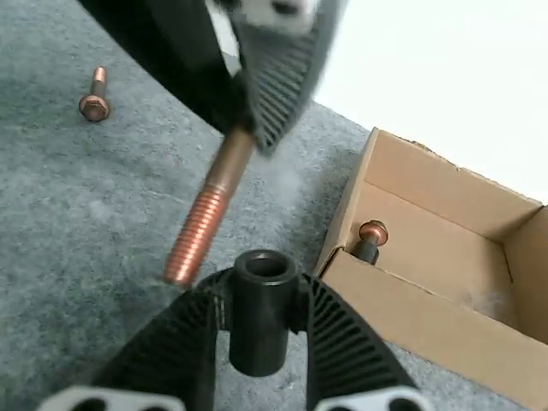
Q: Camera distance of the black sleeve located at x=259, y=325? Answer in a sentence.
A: The range from the camera to the black sleeve located at x=259, y=325 is 11.4 cm.
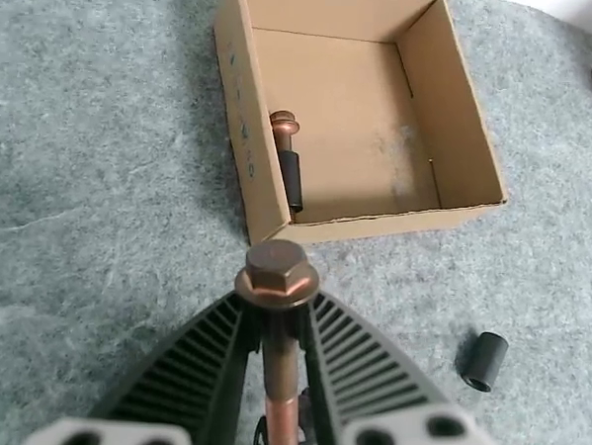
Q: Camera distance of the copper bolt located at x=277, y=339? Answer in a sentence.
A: The range from the camera to the copper bolt located at x=277, y=339 is 11.3 cm.
